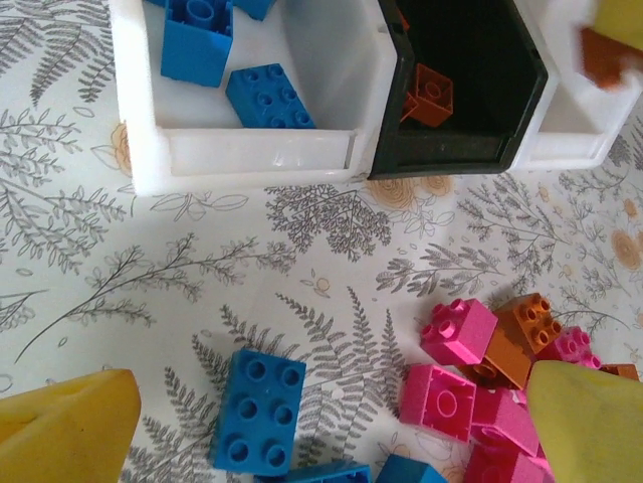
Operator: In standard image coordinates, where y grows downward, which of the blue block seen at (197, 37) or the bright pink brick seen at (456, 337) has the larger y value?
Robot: The bright pink brick
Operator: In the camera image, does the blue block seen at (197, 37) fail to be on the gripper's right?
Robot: Yes
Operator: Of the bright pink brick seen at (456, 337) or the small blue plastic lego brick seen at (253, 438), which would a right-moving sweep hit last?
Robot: The bright pink brick
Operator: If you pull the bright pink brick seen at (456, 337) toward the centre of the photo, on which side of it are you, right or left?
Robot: Left
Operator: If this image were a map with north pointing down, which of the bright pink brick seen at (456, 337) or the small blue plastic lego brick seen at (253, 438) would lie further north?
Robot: The small blue plastic lego brick
